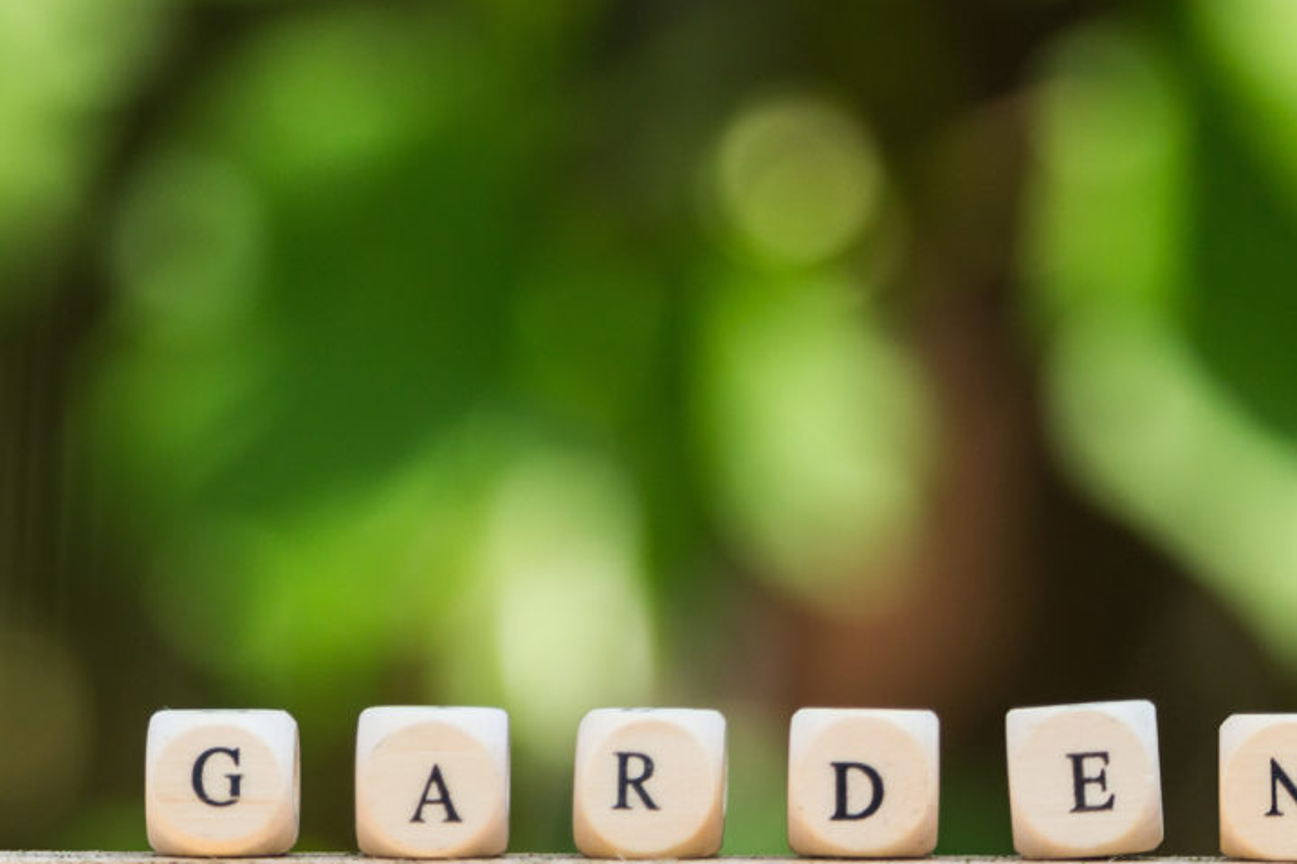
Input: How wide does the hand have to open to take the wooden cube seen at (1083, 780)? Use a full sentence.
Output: The wooden cube seen at (1083, 780) is roughly 1.1 centimeters across.
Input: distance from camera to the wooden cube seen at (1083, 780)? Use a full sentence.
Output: The camera sees the wooden cube seen at (1083, 780) at a depth of 17.9 centimeters.
